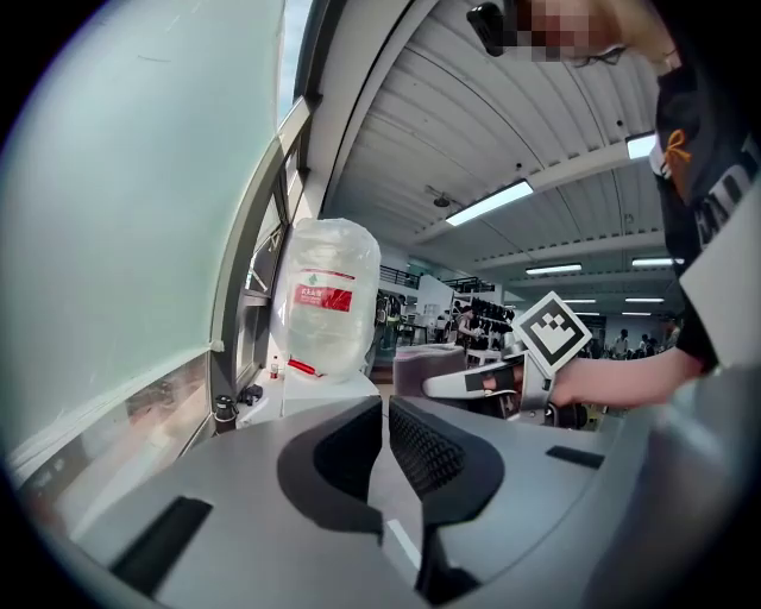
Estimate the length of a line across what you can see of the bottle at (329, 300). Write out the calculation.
Real size ~ 25.1 cm
Endpoints: (288, 300), (375, 300)
Size in the image = 375 - 288 = 87 px
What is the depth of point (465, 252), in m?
3.826
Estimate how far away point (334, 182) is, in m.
2.072
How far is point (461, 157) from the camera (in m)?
1.533
